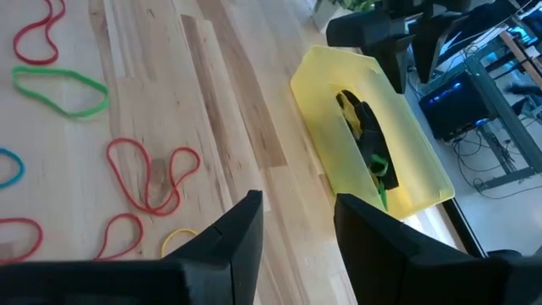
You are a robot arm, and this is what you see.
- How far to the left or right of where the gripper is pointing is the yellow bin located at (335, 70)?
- right: 84 millimetres
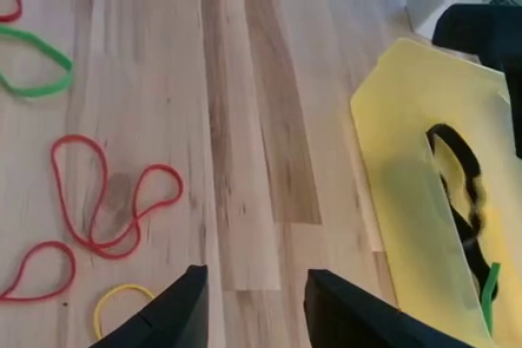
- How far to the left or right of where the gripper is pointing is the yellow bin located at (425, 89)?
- right: 182 millimetres
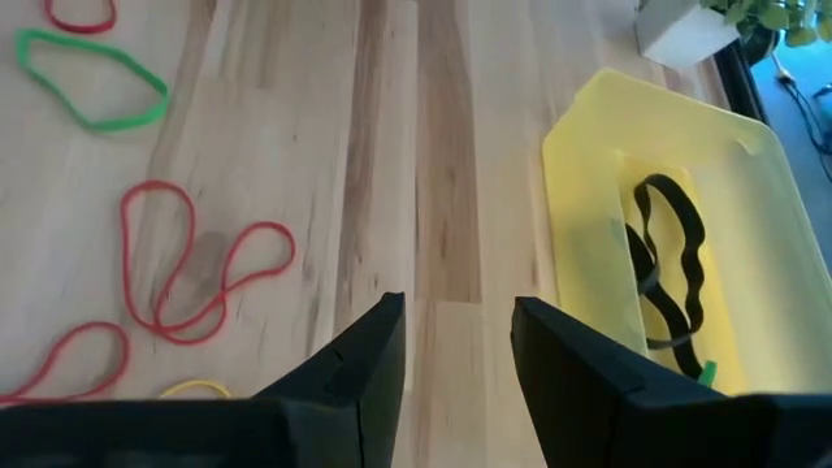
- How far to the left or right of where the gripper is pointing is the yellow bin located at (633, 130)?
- right: 148 millimetres
